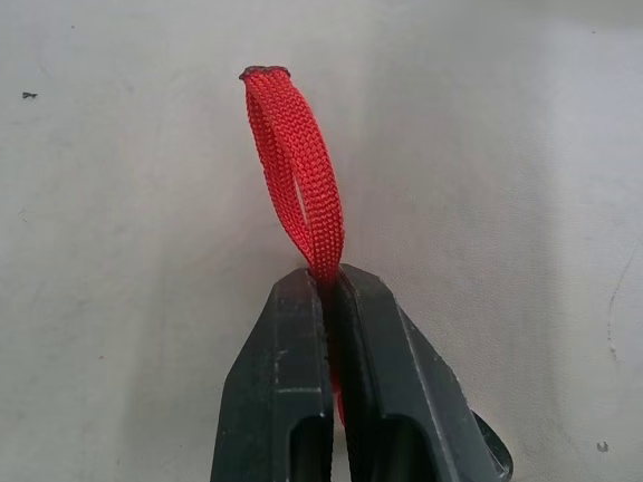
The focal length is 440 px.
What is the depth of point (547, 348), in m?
0.100
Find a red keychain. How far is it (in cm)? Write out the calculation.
Position in the image: (297, 156)
Edge pixels: (268, 67), (331, 288)
Size in pixels = √((331 - 268)² + (288 - 67)²) = 230 px
Physical size ≈ 4.5 cm
Distance = focal length × physical size / size in pixels = 440 × 4.5 / 230 = 8.6 cm
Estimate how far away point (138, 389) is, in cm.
9.7
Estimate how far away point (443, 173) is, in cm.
11.6
